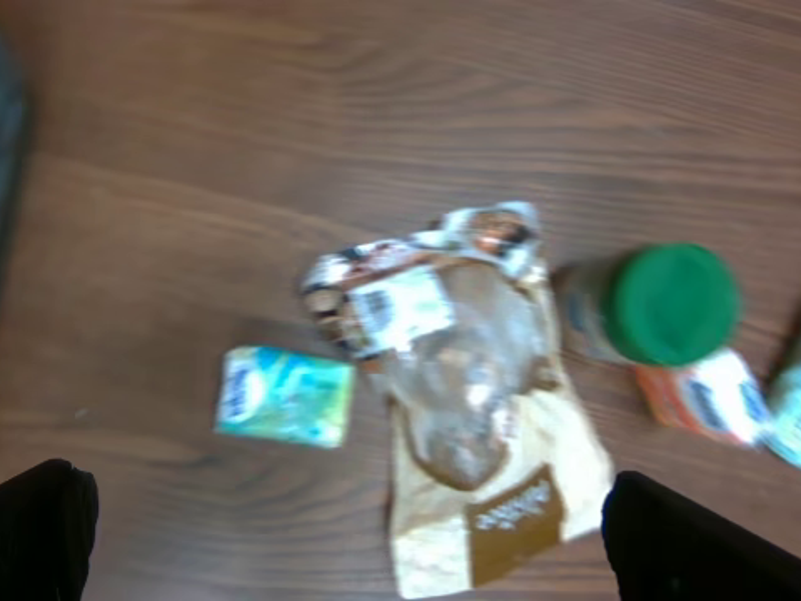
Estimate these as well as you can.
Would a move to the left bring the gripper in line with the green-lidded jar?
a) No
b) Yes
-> a
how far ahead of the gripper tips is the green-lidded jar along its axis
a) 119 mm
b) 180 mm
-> b
